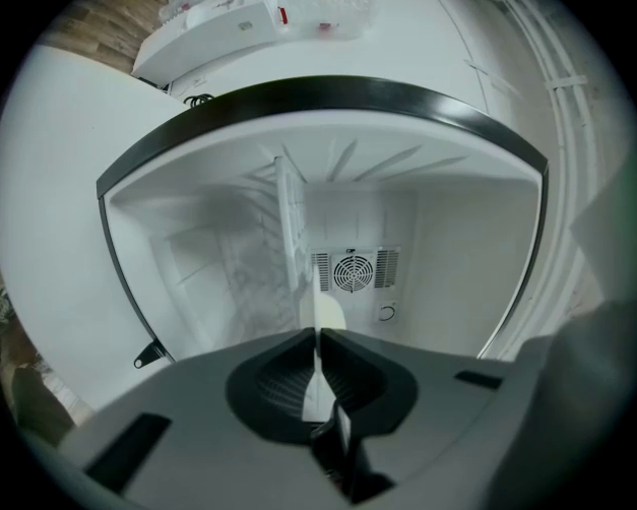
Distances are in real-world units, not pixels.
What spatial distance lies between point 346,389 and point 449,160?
0.562 feet

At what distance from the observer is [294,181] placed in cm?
14.0

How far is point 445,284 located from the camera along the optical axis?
0.668ft

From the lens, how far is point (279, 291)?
1.073ft

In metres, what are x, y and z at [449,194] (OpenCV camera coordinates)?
(0.192, -0.089, 0.176)

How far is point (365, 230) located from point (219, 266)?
276 millimetres

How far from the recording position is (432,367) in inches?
1.78

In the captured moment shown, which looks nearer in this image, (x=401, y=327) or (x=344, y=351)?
(x=344, y=351)

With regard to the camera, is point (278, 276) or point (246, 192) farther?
point (278, 276)

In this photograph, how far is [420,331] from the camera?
26.3cm

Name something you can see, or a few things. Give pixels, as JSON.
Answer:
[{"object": "plate", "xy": [326, 313]}]

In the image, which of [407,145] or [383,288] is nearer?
[407,145]

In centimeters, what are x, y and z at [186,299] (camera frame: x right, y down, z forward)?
(-18.1, 6.1, 16.8)

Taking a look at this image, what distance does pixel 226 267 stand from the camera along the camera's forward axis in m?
0.27

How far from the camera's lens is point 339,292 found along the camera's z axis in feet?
1.06

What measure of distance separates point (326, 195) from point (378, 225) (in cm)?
11.0

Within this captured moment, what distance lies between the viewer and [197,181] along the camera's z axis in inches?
4.91

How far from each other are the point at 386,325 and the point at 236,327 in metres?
0.36
